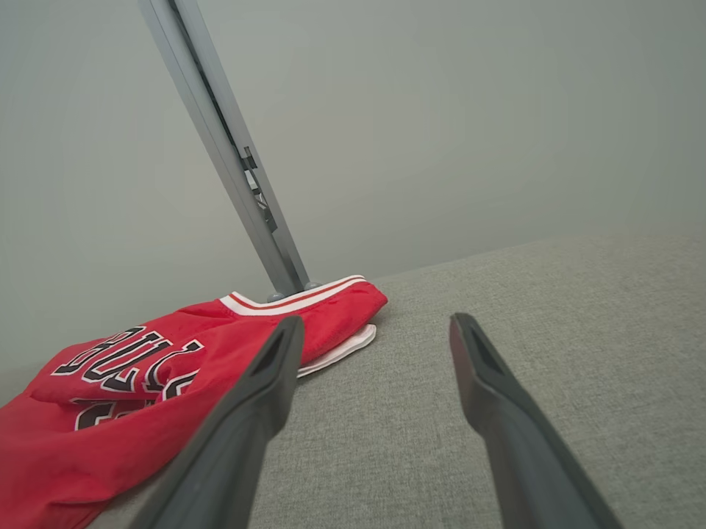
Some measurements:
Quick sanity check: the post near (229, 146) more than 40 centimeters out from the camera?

Yes

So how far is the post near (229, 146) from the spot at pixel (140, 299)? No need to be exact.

About 36 centimeters.

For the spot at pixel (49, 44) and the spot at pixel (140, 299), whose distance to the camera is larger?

Farther: the spot at pixel (140, 299)

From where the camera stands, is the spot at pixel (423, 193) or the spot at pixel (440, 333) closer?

The nearer one is the spot at pixel (440, 333).

